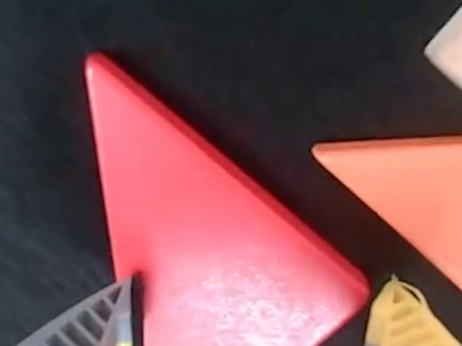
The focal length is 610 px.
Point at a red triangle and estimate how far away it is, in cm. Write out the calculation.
Position in the image: (247, 291)
Endpoints: (114, 268), (317, 236)
Apparent size = sqrt((317 - 114)**2 + (268 - 236)**2) = 206 px
Physical size ~ 4.0 cm
Distance = focal length * physical size / apparent size = 610 * 4.0 / 206 = 11.8 cm
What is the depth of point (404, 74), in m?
0.102
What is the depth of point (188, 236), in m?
0.117
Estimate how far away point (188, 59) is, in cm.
10.5
